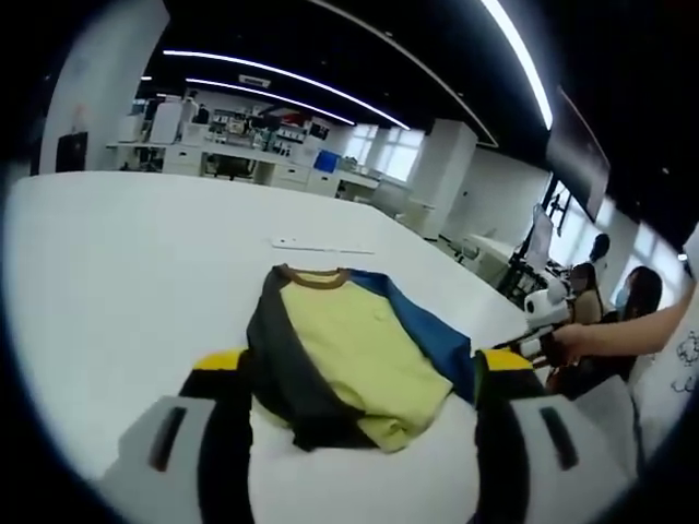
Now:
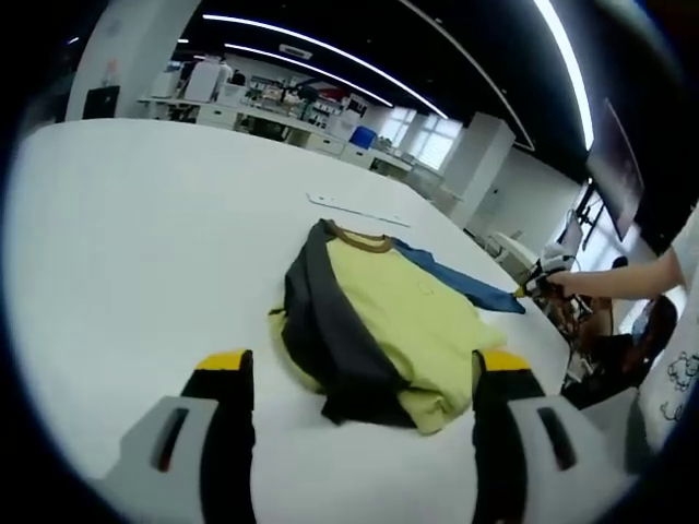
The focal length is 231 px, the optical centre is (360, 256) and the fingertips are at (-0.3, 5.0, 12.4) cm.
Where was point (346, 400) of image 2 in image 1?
[311, 431]
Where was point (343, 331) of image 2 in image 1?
[297, 375]
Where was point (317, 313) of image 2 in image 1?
[273, 362]
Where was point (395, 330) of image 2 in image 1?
[347, 365]
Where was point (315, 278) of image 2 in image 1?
[270, 328]
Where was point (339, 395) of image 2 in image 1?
[302, 428]
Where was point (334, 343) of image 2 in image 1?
[289, 386]
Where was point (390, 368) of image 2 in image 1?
[341, 404]
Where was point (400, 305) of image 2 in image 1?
[355, 338]
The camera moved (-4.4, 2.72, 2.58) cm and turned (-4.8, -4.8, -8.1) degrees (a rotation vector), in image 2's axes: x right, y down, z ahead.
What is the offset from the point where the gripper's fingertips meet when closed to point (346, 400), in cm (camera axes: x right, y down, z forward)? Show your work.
Same point in image 1: (311, 431)
Lens distortion: too large to triangulate
Estimated depth ≈ 15.6 cm
Right of the camera ≈ -1.0 cm
Down from the camera ≈ 11.3 cm
From the fingertips = (right, down, depth) − fingertips = (-1.0, 11.3, 15.6) − (-0.3, 5.0, 12.4) = (-0.7, 6.3, 3.2) cm
Between the fingers? no
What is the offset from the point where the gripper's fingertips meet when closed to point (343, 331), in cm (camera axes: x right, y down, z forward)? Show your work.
Same point in image 1: (297, 375)
Lens distortion: too large to triangulate
Estimated depth ≈ 18.5 cm
Right of the camera ≈ -1.4 cm
Down from the camera ≈ 6.2 cm
From the fingertips = (right, down, depth) − fingertips = (-1.4, 6.2, 18.5) − (-0.3, 5.0, 12.4) = (-1.1, 1.2, 6.1) cm
Between the fingers? no
